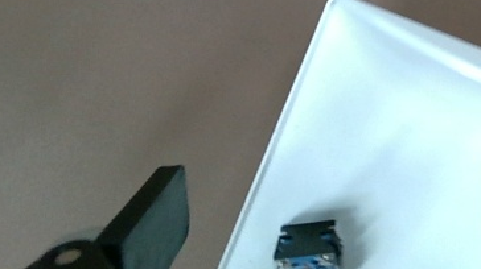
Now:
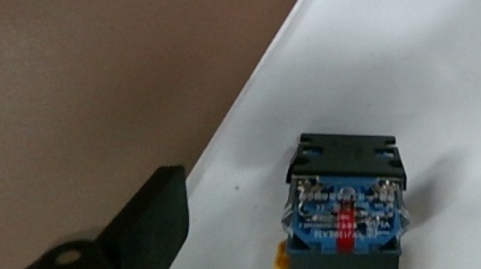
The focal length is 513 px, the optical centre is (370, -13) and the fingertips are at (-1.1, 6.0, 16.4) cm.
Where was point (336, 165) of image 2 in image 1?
[299, 247]
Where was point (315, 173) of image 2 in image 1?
[286, 256]
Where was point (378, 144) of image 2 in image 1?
[324, 228]
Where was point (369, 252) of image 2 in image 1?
out of view
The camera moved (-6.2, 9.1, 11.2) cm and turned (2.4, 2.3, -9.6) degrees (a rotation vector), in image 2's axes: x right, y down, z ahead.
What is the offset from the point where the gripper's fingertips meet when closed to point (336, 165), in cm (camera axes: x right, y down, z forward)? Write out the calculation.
Match in image 1: (299, 247)
Lens distortion: small
Without the rotation = (299, 247) rotated by (-2.4, -2.3, 9.6) degrees = (231, 259)
Parallax in x = 231 - 336 = -105 px
Pixels from centre = 231 - 370 = -139 px
Depth = (focal length · move right - pixels from centre · move ahead) / parallax = (513 · (-6.2) - (-139) · 11.2) / (-105) = (-3180.6 - (-1556.8)) / (-105) = -1623.8 / (-105) = 15.5 cm
Right of the camera = (x - centre x) · depth / focal length = (336 - 370) · 15.5 / 513 = -1.0 cm
Down from the camera = (y - centre y) · depth / focal length = (165 - (-13)) · 15.5 / 513 = 5.4 cm
From the fingertips = (right, down, depth) - fingertips = (-1.0, 5.4, 15.5) - (-1.1, 6.0, 16.4) = (0.1, -0.6, -0.9) cm
Is that point where the fingertips would close? yes
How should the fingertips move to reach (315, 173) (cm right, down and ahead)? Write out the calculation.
Match in image 1: (286, 256)
Lens distortion: small
Without the rotation = (286, 256) rotated by (-2.4, -2.3, 9.6) degrees = (216, 266)
Parallax in x = 216 - 315 = -99 px
Pixels from centre = 216 - 370 = -154 px
Depth = (focal length · move right - pixels from centre · move ahead) / parallax = (513 · (-6.2) - (-154) · 11.2) / (-99) = (-3180.6 - (-1724.8)) / (-99) = -1455.8 / (-99) = 14.7 cm
Right of the camera = (x - centre x) · depth / focal length = (315 - 370) · 14.7 / 513 = -1.6 cm
Down from the camera = (y - centre y) · depth / focal length = (173 - (-13)) · 14.7 / 513 = 5.3 cm
From the fingertips = (right, down, depth) - fingertips = (-1.6, 5.3, 14.7) - (-1.1, 6.0, 16.4) = (-0.5, -0.7, -1.7) cm
Is that point where the fingertips would close? yes
